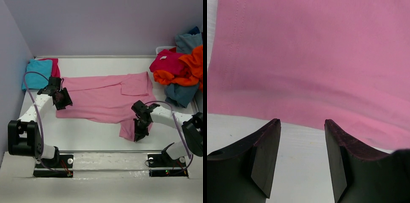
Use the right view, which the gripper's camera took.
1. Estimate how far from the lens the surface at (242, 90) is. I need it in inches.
Roughly 7.6 inches.
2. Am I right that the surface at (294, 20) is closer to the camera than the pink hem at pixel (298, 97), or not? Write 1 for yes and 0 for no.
1
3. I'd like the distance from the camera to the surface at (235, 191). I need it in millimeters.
65 millimeters or so.
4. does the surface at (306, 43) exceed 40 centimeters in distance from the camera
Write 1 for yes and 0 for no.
0
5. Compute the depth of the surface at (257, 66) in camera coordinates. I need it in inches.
Roughly 7.3 inches.
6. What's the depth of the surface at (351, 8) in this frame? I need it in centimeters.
Approximately 18.4 centimeters.
